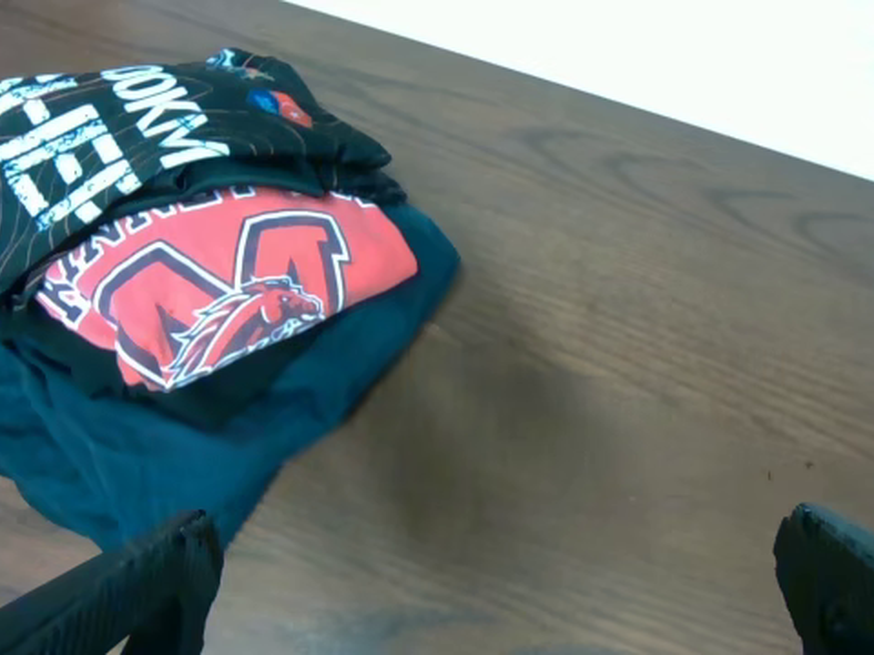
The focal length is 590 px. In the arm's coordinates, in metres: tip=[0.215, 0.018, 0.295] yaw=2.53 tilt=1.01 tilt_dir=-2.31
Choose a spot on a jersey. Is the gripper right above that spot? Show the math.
Jersey: at (42, 146)
Going straight down, the gripper lands at: (397, 643)
Gap right in the picture: about -0.207 m
Gap up in the picture: about 0.212 m
Picture right, in the arm's axes = (cos(yaw), sin(yaw)) = (cos(2.53), sin(2.53)) = (-0.819, 0.574)
Picture up, in the arm's axes = (-sin(yaw), cos(yaw)) = (-0.574, -0.819)
Move = gap right * picture right + gap up * picture up = -0.207 * (-0.819, 0.574) + 0.212 * (-0.574, -0.819) = (0.048, -0.292) m
Goal = tip + move = (0.215, 0.018) + (0.048, -0.292) = (0.263, -0.274) m
Length of the move = sqrt(0.048^2 + (-0.292)^2) = 0.296 m
Lined up (within 0.02 m)? 0.296 >= 0.02, so no
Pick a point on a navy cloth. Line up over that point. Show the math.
Navy cloth: at (110, 466)
Going straight down, the gripper lands at: (397, 643)
Gap right in the picture: about -0.156 m
Gap up in the picture: about 0.073 m
Picture right, in the arm's axes = (cos(yaw), sin(yaw)) = (cos(2.53), sin(2.53)) = (-0.819, 0.574)
Picture up, in the arm's axes = (-sin(yaw), cos(yaw)) = (-0.574, -0.819)
Move = gap right * picture right + gap up * picture up = -0.156 * (-0.819, 0.574) + 0.073 * (-0.574, -0.819) = (0.086, -0.149) m
Goal = tip + move = (0.215, 0.018) + (0.086, -0.149) = (0.301, -0.131) m
Length of the move = sqrt(0.086^2 + (-0.149)^2) = 0.172 m
Lined up before moving (within 0.02 m)? 0.172 >= 0.02, so no
